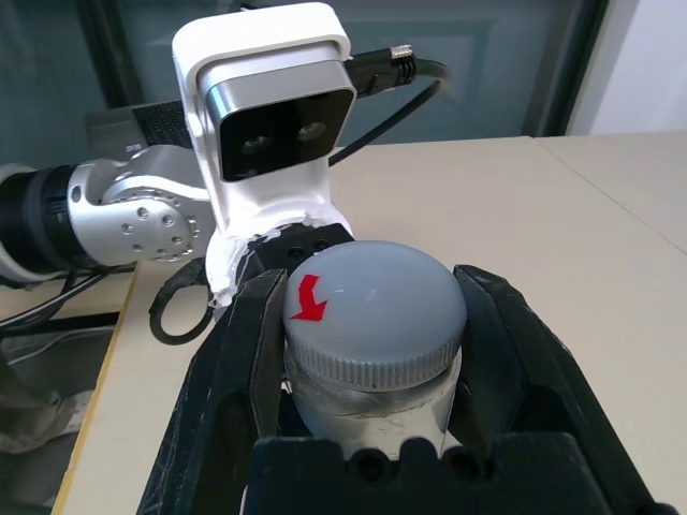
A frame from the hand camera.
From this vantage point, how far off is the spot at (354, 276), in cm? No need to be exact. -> approximately 12 centimetres
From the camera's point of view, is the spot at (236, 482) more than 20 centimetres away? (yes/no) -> no
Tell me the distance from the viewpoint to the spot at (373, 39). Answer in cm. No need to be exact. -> approximately 116 centimetres
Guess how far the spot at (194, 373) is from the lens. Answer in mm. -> approximately 83 millimetres
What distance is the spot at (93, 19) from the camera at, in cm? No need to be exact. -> approximately 96 centimetres
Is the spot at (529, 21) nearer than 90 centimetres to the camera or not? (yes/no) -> no
